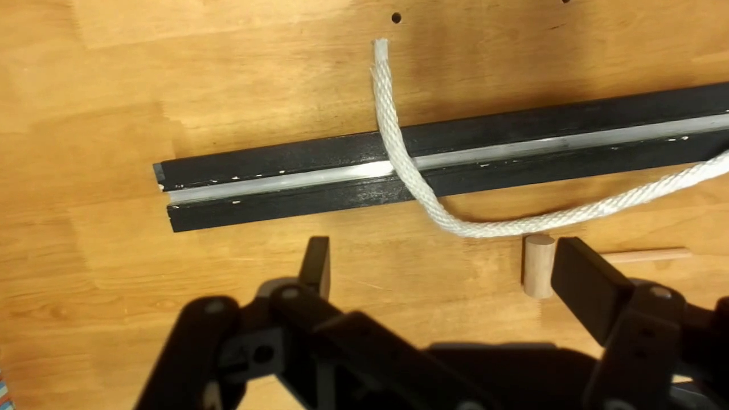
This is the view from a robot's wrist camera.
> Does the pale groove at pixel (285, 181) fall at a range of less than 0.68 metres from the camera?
yes
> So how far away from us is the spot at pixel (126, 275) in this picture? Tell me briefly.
Around 0.474 metres.
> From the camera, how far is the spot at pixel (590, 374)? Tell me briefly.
About 0.086 metres.
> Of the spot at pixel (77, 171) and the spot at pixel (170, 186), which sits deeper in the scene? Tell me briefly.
It would be the spot at pixel (77, 171).
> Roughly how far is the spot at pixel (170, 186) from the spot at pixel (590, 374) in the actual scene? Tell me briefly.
Around 0.376 metres, point to point.
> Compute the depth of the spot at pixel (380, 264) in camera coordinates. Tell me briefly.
Maybe 0.467 metres.
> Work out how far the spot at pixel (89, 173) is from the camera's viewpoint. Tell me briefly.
It's about 0.441 metres away.
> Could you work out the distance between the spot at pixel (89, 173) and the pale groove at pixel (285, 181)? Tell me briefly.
approx 0.225 metres
